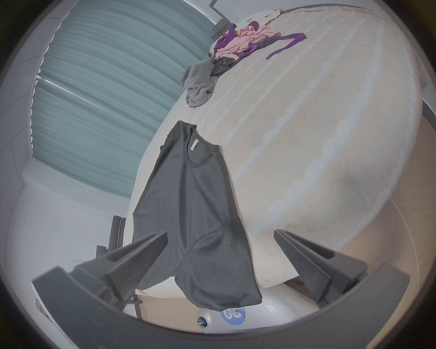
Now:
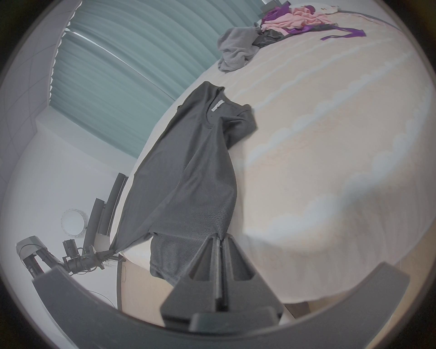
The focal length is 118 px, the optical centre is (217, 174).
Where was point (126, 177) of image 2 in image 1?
[122, 219]
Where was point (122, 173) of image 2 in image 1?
[117, 215]
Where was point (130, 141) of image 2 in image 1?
[118, 182]
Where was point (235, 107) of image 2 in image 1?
[208, 146]
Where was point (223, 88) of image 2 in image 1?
[195, 126]
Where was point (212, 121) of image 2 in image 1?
[194, 160]
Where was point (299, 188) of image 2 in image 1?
[259, 201]
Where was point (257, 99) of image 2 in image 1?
[222, 137]
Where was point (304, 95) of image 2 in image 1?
[254, 128]
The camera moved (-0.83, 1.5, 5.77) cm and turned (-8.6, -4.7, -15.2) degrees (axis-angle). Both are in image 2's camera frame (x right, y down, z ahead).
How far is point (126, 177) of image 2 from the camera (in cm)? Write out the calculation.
Match in image 1: (122, 219)
Lens distortion: too large to triangulate
Estimated depth: about 202.5 cm
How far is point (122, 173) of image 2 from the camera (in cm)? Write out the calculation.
Match in image 1: (117, 215)
Lens distortion: too large to triangulate
Estimated depth: about 205.6 cm
